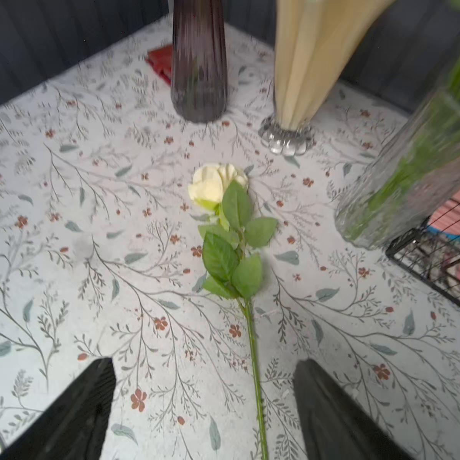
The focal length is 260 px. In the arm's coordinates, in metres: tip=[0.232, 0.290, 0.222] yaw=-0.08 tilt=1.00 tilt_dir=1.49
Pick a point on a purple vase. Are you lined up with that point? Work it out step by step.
Purple vase: at (199, 37)
Where the gripper would land if it went straight down: (208, 384)
Offset right in the image ≈ -0.014 m
Offset up in the image ≈ 0.369 m
Image right, in the arm's axes = (cos(yaw), sin(yaw)) = (cos(-0.08), sin(-0.08)) = (0.997, -0.080)
Image up, in the arm's axes = (-sin(yaw), cos(yaw)) = (0.080, 0.997)
Move = offset right × image right + offset up × image up = -0.014 × (0.997, -0.080) + 0.369 × (0.080, 0.997) = (0.016, 0.369) m
New position = tip + move = (0.232, 0.290) + (0.016, 0.369) = (0.248, 0.659) m
Distance to move = √(0.016² + 0.369²) = 0.369 m
Lined up (within 0.02 m)? 0.369 ≥ 0.02, so no
